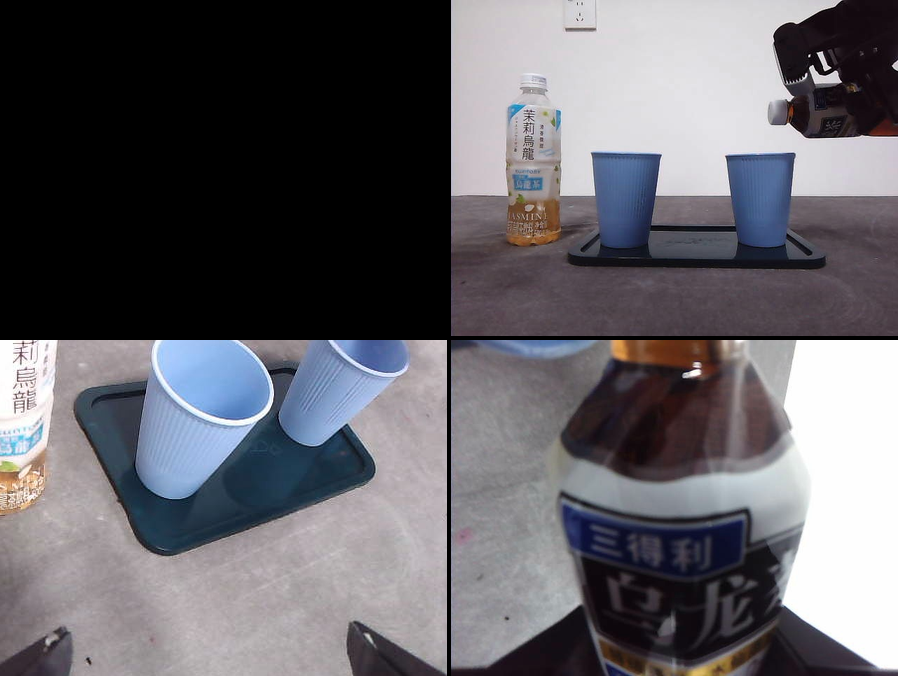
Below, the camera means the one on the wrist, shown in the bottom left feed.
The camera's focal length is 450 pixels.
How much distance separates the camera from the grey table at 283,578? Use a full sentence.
The grey table at 283,578 appears at a camera distance of 0.366 m.

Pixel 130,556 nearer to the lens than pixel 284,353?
Yes.

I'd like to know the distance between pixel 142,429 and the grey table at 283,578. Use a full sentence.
In the real scene, pixel 142,429 and the grey table at 283,578 are separated by 0.161 m, point to point.

